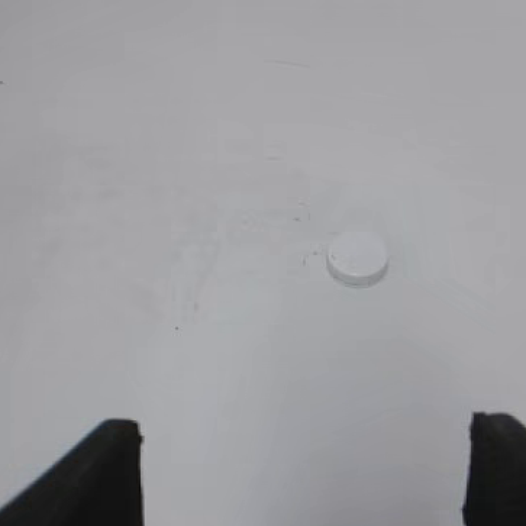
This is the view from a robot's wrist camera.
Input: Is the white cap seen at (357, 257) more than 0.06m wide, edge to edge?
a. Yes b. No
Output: b
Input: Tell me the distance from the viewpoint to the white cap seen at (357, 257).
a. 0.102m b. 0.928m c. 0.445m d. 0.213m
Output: c
